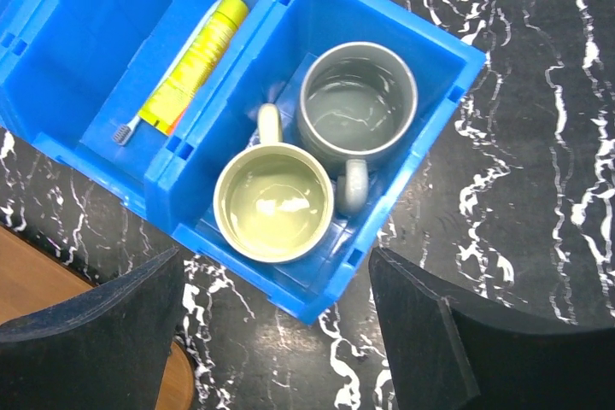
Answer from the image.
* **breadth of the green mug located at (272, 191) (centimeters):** 9
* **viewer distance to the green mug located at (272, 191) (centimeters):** 32
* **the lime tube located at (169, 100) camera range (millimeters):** 363
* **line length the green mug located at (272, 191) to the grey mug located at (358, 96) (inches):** 5
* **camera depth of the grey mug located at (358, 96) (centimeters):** 36
